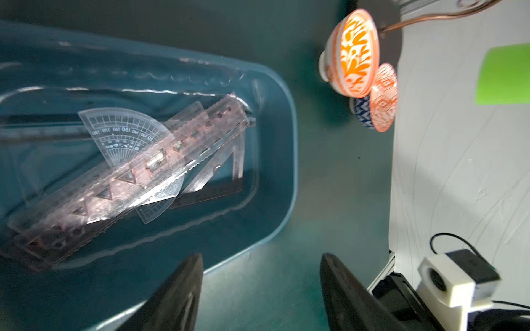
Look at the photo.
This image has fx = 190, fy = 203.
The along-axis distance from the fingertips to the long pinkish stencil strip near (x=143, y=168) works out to 8.1 cm.
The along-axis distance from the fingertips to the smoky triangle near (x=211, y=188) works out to 11.6 cm.
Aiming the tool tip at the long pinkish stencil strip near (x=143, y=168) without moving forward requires 10.5 cm left and 0.8 cm up.
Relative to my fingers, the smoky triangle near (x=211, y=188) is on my left.
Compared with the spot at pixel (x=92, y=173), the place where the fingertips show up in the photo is lower.
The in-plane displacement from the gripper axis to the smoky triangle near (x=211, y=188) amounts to 5.9 cm left and 3.6 cm down.
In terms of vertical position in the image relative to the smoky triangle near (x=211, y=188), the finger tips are further down.
